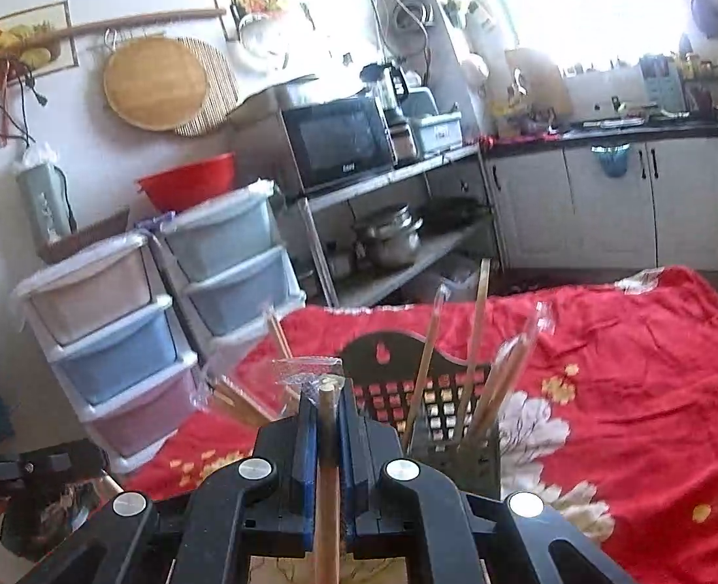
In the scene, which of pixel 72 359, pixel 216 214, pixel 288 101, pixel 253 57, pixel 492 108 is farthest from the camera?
pixel 492 108

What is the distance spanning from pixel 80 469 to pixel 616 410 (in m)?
0.44

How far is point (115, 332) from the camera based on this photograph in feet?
2.56

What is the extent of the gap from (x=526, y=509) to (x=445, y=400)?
0.26 metres

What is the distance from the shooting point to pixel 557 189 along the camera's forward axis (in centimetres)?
169.4

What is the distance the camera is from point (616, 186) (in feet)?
4.87

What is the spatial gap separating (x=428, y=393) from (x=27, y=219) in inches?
46.11

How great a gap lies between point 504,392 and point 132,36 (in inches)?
58.49

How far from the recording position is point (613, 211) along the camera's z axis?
154.5cm

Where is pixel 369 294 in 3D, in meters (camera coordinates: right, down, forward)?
(0.035, 0.009, 1.325)

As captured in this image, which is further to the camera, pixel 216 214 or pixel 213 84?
pixel 213 84

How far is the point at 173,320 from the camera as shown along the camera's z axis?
0.94 m

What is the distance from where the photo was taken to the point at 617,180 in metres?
1.47

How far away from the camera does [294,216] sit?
119.0 centimetres

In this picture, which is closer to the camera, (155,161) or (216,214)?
(216,214)

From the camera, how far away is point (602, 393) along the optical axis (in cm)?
36.5

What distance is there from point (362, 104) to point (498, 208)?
1.01 m

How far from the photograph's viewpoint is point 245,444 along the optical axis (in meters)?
0.47

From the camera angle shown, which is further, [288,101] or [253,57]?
[253,57]

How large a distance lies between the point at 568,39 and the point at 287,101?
1.84 meters

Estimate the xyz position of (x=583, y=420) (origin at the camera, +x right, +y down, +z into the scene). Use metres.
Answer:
(0.227, 0.128, 0.343)

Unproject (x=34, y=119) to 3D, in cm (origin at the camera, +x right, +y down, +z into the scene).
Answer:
(-95.5, -52.4, 82.2)

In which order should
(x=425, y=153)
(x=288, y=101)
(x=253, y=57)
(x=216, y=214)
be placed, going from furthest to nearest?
(x=425, y=153) → (x=253, y=57) → (x=288, y=101) → (x=216, y=214)
